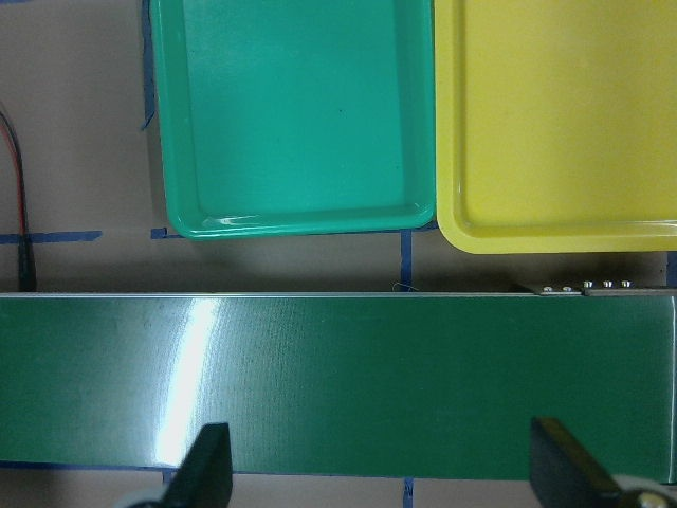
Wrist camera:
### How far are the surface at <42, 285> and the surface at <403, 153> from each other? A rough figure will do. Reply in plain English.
Looks like 38 centimetres.

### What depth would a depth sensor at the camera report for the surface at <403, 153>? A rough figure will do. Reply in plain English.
45 centimetres from the camera.

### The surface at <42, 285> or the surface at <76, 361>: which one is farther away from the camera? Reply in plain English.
The surface at <42, 285> is further.

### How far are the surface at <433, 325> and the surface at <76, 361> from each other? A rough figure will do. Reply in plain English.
Roughly 31 centimetres in a straight line.

